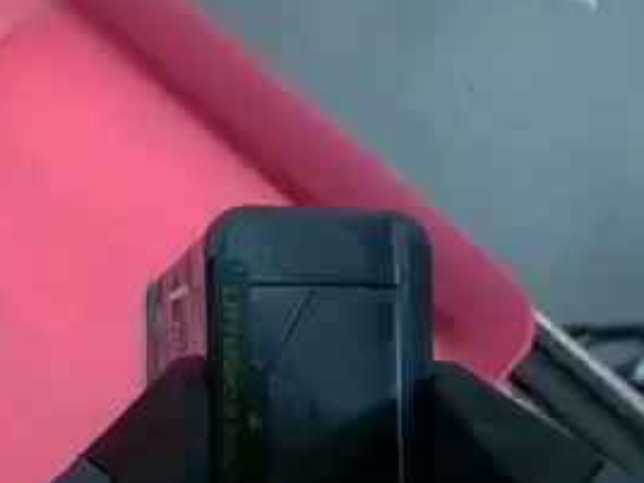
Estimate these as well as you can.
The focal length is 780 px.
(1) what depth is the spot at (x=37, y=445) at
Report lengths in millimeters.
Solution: The z-distance from the camera to the spot at (x=37, y=445) is 280 millimeters.
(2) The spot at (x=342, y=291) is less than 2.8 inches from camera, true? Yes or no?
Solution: No
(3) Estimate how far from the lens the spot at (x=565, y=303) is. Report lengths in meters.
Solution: The spot at (x=565, y=303) lies at roughly 1.202 meters from the camera.
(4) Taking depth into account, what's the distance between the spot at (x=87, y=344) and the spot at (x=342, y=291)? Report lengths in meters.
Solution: Measured in 3D, the distance from the spot at (x=87, y=344) to the spot at (x=342, y=291) is 0.215 meters.
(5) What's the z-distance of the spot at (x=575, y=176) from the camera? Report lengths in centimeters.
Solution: The spot at (x=575, y=176) lies at roughly 126.8 centimeters from the camera.
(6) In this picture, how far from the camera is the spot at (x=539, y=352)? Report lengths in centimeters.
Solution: From where the picture was taken, the spot at (x=539, y=352) is about 29.7 centimeters away.
